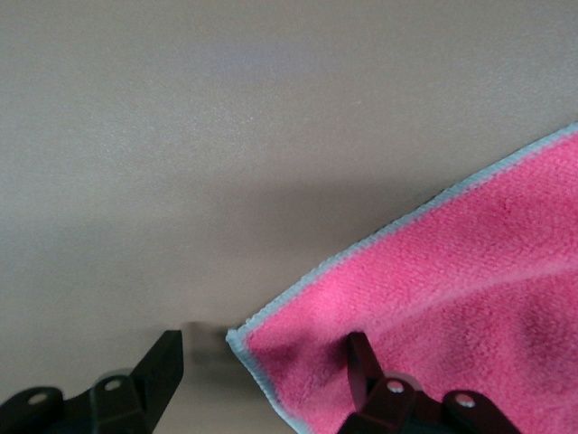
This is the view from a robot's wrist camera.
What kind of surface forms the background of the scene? A plain, smooth, greyish surface
how far apart the spot at (302, 139) and the towel at (452, 298)
In inches, please. Tell me briefly. About 3.6 inches, straight-line.
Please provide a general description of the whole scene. A bright pink, fluffy cloth with a light blue stitched edge extends in from the right side of the image, with one corner pointing to the left. It rests on a plain greyish surface that is otherwise empty. Two black gripper jaws with visible screws appear along the bottom edge, set apart from each other.
Does the spot at (125, 51) fall at a range of less than 2 inches from the camera? no
what is distance of the towel at (452, 298) to the camera
In inches, please. Tell me briefly. Looks like 5.7 inches.
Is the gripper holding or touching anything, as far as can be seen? The right jaw overlaps the pink cloth in view, but nothing is visibly clamped between the open jaws.
